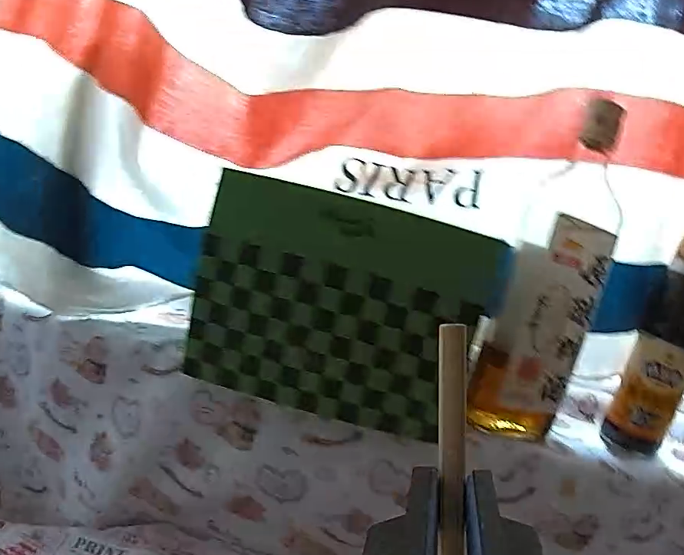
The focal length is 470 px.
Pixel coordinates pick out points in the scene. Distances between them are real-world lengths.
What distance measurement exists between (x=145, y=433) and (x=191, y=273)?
0.13m

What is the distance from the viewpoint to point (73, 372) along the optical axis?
32.8 centimetres

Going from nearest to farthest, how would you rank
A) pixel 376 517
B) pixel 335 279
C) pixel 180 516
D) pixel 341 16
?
pixel 335 279 → pixel 376 517 → pixel 180 516 → pixel 341 16

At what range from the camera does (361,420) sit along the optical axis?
0.916 ft

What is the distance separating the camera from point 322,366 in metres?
0.28

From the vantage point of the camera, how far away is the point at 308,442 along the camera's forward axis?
299 millimetres

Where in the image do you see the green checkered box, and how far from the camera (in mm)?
[335, 341], 274 mm

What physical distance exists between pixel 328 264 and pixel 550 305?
147 millimetres

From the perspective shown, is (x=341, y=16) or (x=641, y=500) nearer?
(x=641, y=500)

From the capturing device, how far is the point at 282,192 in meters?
0.27

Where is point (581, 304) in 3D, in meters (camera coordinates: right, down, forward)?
(0.161, 0.015, 0.291)

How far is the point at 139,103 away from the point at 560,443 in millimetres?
411

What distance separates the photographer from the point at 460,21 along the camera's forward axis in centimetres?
30.8

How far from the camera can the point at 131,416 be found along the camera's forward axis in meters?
0.32

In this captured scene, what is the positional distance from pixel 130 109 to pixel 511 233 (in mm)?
306

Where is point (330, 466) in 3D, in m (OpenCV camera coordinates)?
(-0.011, 0.124, 0.297)

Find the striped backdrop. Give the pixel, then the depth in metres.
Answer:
[371, 47], 0.315 metres

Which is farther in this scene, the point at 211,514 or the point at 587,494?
the point at 211,514

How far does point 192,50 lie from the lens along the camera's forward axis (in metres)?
0.34
